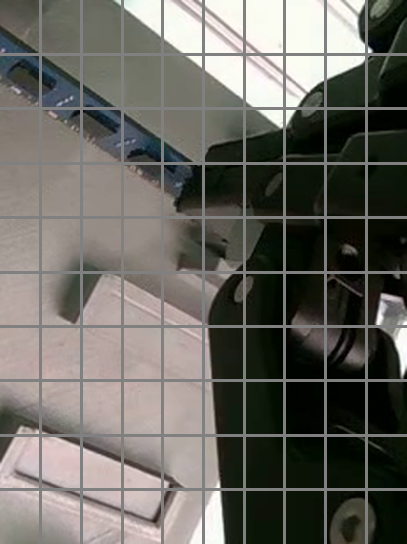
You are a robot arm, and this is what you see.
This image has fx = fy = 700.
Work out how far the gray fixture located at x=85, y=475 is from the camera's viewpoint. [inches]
The z-distance from the camera to the gray fixture located at x=85, y=475 is 8.2 in.
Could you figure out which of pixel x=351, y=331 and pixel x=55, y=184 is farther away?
Comparing pixel x=351, y=331 with pixel x=55, y=184, the object at greater depth is pixel x=55, y=184.
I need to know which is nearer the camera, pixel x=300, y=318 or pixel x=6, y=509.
Between pixel x=300, y=318 and pixel x=6, y=509, the one more in the foreground is pixel x=300, y=318.
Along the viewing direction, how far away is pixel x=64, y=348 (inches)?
Pixel x=64, y=348 is at a depth of 8.3 in.
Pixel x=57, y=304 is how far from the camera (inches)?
From the lens, pixel x=57, y=304 is about 8.2 in away.
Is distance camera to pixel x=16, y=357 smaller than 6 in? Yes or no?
No
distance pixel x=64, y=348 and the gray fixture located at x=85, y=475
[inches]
In the real scene, pixel x=64, y=348 and the gray fixture located at x=85, y=475 are separated by 1.5 in, point to point.
